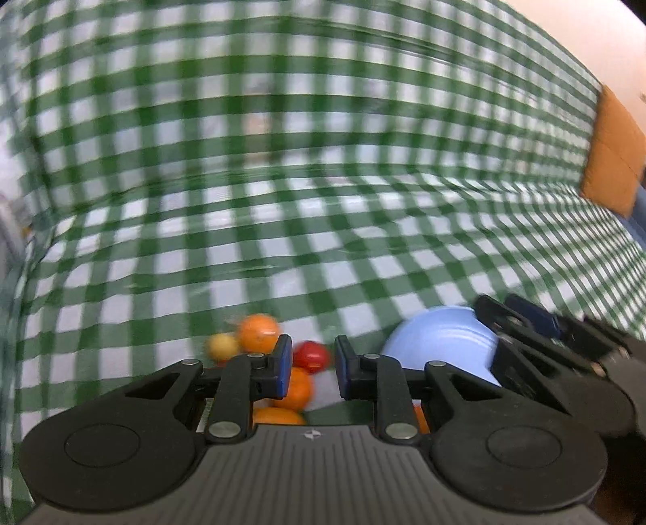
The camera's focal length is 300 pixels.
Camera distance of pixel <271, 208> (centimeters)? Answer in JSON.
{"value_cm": 38.1}
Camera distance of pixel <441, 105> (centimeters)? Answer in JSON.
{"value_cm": 43.7}
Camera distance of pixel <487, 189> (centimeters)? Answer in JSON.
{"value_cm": 51.2}
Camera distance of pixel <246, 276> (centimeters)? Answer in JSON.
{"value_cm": 31.0}
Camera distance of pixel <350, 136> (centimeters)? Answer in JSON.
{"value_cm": 43.6}
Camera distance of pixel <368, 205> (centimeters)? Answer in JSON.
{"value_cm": 41.3}
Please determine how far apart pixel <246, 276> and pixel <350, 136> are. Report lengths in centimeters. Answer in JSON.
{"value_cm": 28.0}
